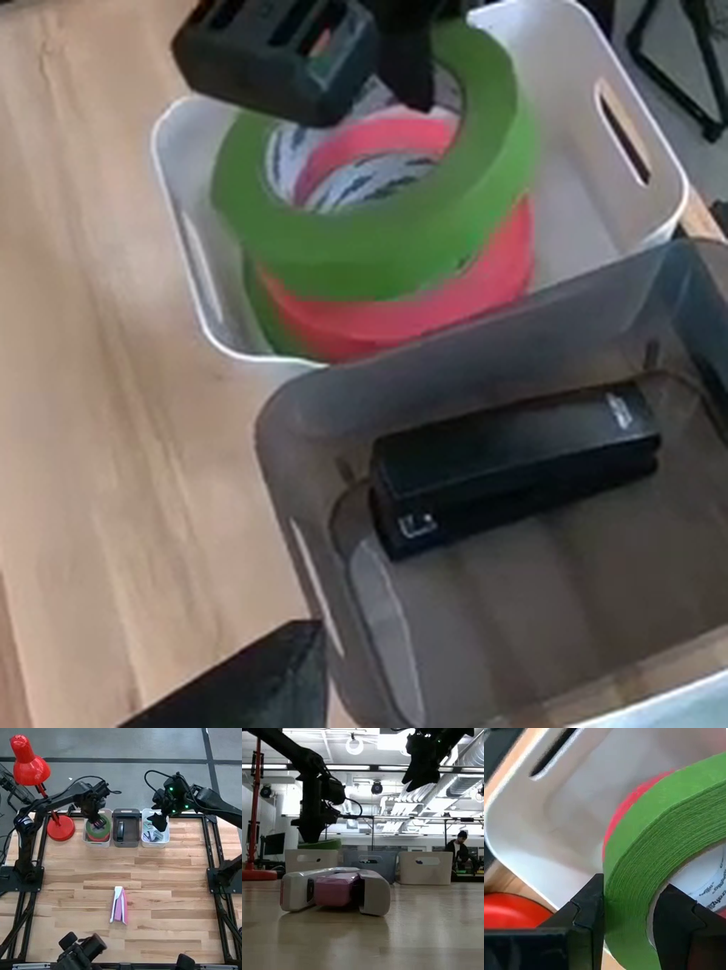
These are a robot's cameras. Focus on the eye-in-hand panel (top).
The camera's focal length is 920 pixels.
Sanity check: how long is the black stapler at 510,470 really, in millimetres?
117 mm

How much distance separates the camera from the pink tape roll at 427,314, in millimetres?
364 mm

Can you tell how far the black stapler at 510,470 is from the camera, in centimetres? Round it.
36 cm

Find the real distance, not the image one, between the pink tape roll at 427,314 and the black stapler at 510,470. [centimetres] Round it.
7 cm

